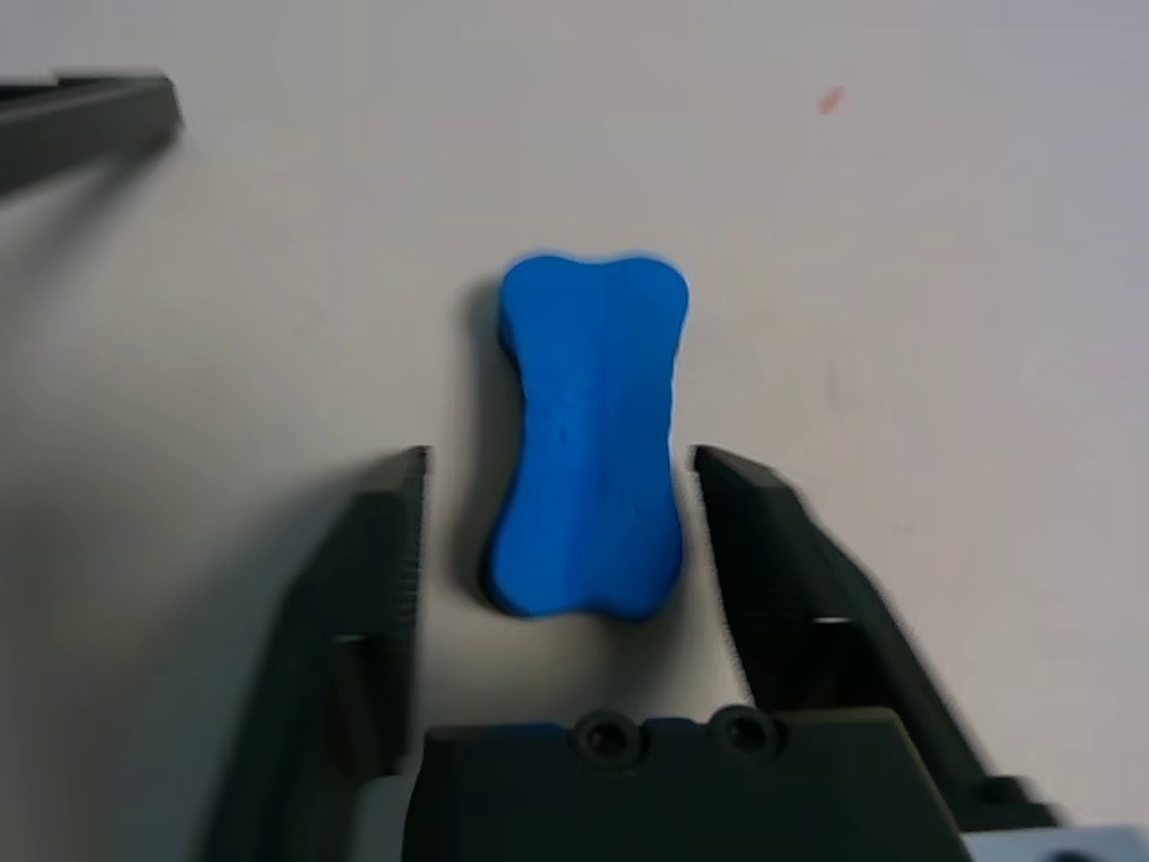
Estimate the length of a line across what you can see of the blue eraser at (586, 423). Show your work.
Physical span ≈ 7.2 cm
Edge pixels: (582, 610), (590, 260)
Span in pixels = √((590 - 582)² + (610 - 260)²) = 350 px
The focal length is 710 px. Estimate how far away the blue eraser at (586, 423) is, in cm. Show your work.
Depth = focal length · physical span / span in pixels = 710 · 7.2 / 350 = 14.6 cm
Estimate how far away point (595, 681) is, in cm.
14.7
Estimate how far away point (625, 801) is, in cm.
6.1
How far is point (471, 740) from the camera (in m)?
0.065
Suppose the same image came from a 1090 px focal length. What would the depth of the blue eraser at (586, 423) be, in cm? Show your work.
Depth = focal length · physical span / span in pixels = 1090 · 7.2 / 350 = 22.4 cm
